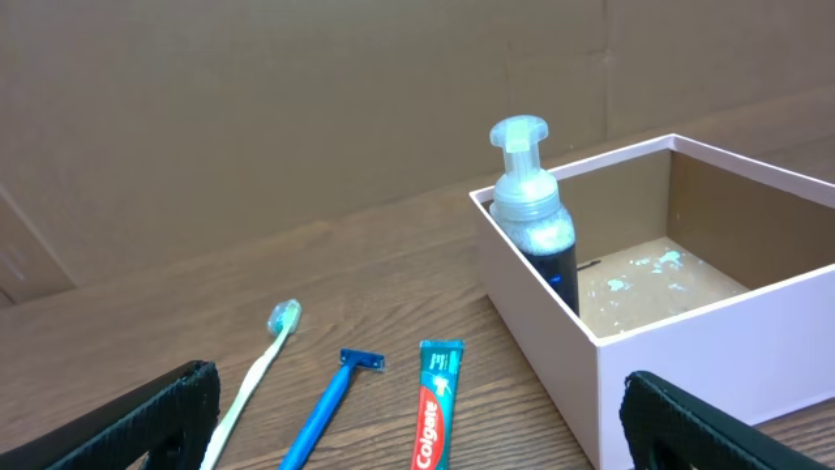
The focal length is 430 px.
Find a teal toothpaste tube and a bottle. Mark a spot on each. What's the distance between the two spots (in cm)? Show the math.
Teal toothpaste tube: pixel (441, 353), depth: about 33.2 cm
Bottle: pixel (529, 213), depth: about 27.1 cm
Difference in the image plane: about 11.8 cm
Depth difference = 33.2 - 27.1 = 6.1 cm
Distance = sqrt(difference in the image plane^2 + depth difference^2) = sqrt(11.8^2 + 6.1^2) = 13.3 cm
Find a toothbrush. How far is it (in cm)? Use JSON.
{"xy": [282, 321], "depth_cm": 41.0}
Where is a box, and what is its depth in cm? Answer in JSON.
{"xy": [671, 196], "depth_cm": 38.2}
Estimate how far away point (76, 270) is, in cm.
58.8
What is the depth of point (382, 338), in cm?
37.3
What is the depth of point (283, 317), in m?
0.413
